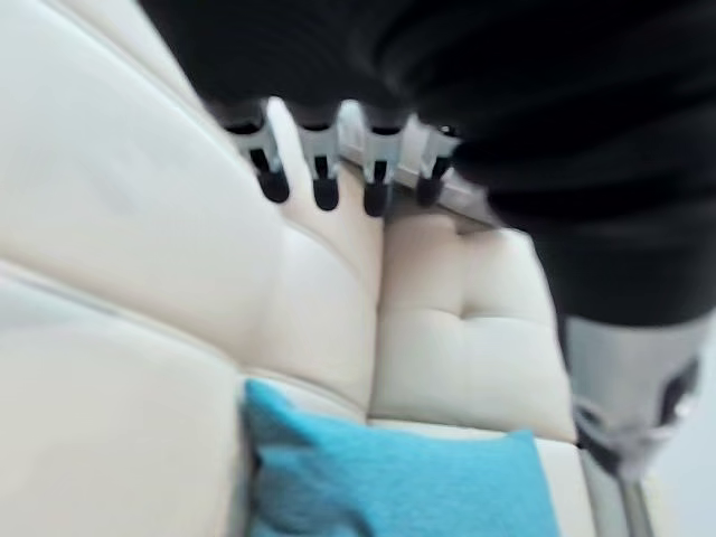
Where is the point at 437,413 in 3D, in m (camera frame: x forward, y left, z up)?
(0.518, -0.110, -0.204)

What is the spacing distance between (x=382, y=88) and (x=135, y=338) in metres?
0.254

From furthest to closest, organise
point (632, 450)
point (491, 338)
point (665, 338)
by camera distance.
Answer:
point (491, 338) > point (632, 450) > point (665, 338)

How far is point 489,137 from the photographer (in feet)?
0.179

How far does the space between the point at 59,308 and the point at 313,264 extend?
29.0cm

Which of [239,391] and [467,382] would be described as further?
[467,382]

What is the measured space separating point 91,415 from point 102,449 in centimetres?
2.2

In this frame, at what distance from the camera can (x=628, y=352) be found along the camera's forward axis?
0.080 m

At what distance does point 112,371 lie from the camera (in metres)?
0.221

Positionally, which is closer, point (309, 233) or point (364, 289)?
point (309, 233)

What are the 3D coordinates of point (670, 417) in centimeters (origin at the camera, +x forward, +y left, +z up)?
(9.7, -8.8, -4.0)

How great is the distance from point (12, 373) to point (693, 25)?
0.276 metres

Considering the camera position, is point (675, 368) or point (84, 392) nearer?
point (675, 368)

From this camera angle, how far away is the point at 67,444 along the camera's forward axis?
191 mm

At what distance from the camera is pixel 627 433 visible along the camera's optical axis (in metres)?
0.106

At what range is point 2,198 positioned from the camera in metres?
0.186

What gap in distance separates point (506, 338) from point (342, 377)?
0.954 feet

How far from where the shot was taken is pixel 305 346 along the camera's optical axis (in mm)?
425

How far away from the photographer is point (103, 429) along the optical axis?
209mm

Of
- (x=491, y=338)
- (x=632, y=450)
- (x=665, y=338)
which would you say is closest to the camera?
(x=665, y=338)

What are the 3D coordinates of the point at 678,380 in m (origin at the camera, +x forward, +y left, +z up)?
(0.085, -0.079, -0.026)

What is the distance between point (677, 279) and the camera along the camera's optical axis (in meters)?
0.058

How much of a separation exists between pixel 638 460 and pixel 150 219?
1.056 feet
